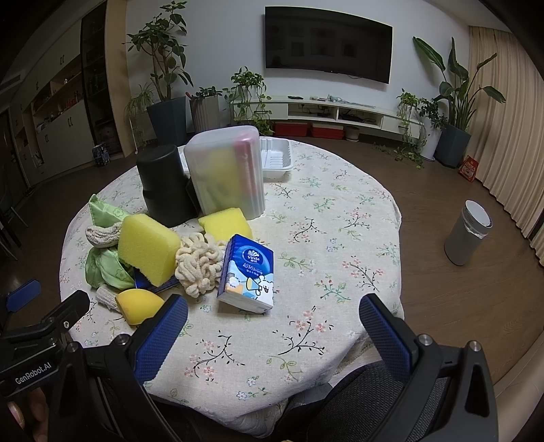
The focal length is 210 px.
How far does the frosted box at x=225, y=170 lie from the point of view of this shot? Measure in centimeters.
Looks like 25.8 centimeters.

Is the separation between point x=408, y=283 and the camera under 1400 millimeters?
yes

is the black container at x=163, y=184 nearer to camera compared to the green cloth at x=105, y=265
no

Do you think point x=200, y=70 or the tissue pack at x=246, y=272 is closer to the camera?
The tissue pack at x=246, y=272 sits closer.

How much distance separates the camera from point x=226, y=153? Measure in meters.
I'd estimate 0.244 meters.

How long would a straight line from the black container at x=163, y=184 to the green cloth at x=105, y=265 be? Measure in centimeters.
Just about 14.0 centimeters.

